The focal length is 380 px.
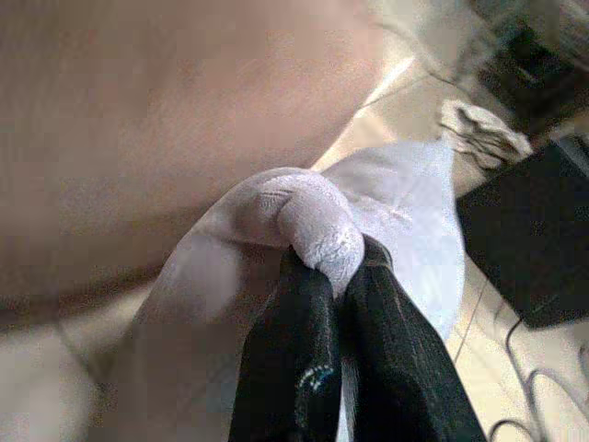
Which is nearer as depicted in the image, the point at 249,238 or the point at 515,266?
the point at 249,238

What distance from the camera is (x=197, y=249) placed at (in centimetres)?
13.0

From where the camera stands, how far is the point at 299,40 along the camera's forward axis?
0.23 m

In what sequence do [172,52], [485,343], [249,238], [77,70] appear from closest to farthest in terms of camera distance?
[249,238]
[77,70]
[172,52]
[485,343]

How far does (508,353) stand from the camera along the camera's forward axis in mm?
855

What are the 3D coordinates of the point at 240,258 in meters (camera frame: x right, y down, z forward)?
(-0.017, 0.011, 0.113)

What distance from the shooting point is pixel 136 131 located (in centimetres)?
15.0

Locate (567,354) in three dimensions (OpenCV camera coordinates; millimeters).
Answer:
(669, 326, 937)

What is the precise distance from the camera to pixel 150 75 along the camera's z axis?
0.15 meters

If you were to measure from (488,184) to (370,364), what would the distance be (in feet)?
2.94

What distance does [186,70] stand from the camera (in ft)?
0.55

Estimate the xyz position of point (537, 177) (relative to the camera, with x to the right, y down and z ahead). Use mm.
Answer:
(515, -97, 812)

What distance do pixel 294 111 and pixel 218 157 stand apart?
6.2 cm

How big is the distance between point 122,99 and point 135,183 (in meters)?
0.03

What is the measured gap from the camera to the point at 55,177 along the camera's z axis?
0.447 feet

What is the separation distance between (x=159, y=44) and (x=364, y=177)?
121 mm

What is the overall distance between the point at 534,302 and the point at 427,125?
57.9 centimetres

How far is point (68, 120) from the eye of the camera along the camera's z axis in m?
0.14

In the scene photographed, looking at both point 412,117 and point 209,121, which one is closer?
point 209,121

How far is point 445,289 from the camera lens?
0.17 meters

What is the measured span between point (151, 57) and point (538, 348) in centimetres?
104.8

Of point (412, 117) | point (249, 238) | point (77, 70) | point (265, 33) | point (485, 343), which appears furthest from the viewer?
point (412, 117)

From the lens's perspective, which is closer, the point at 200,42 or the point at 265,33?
the point at 200,42
